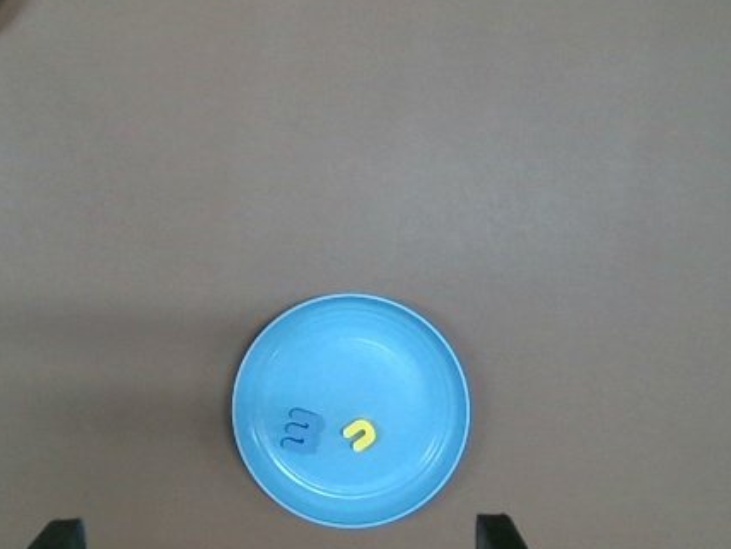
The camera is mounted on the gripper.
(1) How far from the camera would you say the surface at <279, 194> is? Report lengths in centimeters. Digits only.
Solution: 56.1
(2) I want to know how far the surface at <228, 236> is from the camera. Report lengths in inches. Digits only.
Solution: 22.1
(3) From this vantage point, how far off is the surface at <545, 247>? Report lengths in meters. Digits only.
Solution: 0.568
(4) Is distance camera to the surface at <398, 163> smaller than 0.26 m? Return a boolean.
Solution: False
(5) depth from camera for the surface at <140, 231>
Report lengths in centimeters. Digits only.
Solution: 55.9
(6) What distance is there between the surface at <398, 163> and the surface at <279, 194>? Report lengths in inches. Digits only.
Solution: 4.1
